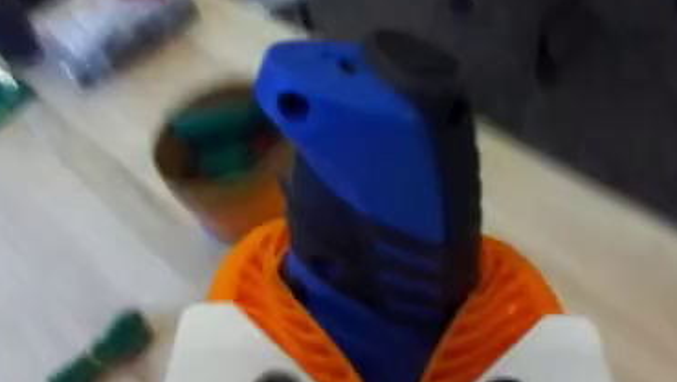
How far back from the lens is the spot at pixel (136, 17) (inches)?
approx. 39.6 in
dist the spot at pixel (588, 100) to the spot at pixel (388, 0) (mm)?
approx. 908 mm
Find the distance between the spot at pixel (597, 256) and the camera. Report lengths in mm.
approx. 623 mm
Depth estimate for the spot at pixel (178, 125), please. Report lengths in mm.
approx. 674 mm
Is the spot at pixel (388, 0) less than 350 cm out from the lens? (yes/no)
yes
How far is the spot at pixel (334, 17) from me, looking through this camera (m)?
approx. 2.577 m
